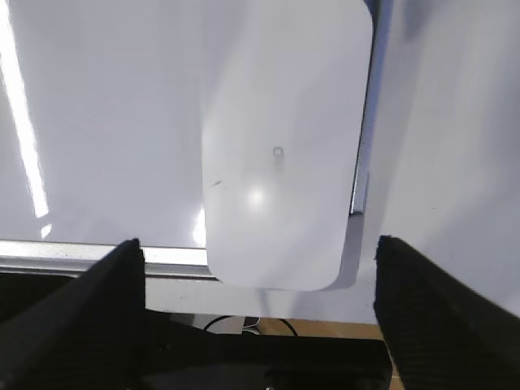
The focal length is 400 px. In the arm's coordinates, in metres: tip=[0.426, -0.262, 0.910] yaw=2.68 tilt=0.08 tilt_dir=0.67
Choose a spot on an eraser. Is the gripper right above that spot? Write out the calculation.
Eraser: at (284, 146)
Spot straight below the gripper: (260, 182)
Gap right in the picture ≈ 0.010 m
Gap up in the picture ≈ 0.015 m
Picture right, in the arm's axes = (cos(yaw), sin(yaw)) = (cos(2.68), sin(2.68)) = (-0.895, 0.445)
Picture up, in the arm's axes = (-sin(yaw), cos(yaw)) = (-0.445, -0.895)
Move = gap right × picture right + gap up × picture up = 0.010 × (-0.895, 0.445) + 0.015 × (-0.445, -0.895) = (-0.016, -0.009) m
Goal = tip + move = (0.426, -0.262) + (-0.016, -0.009) = (0.410, -0.271) m
Length of the move = √((-0.016)² + (-0.009)²) = 0.018 m
Lined up (within 0.02 m)? 0.018 < 0.02, so yes
